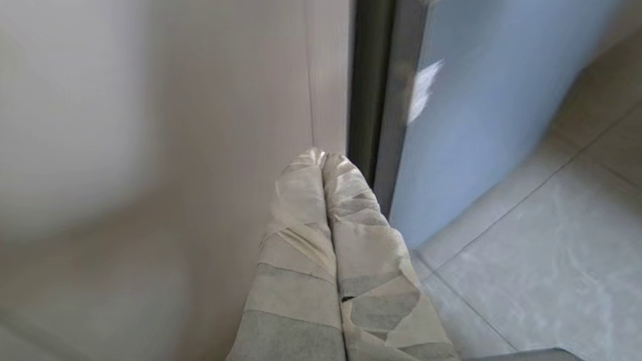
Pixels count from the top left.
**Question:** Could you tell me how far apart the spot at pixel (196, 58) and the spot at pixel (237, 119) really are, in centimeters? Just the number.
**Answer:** 11.4

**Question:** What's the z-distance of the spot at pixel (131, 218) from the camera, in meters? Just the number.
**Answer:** 0.540

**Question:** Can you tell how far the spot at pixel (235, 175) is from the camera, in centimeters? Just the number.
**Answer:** 62.4

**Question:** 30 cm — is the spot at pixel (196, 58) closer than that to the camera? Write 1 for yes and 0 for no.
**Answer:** 0

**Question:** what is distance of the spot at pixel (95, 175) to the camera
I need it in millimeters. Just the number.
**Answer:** 459

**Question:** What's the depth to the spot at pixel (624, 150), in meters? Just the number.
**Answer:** 1.390

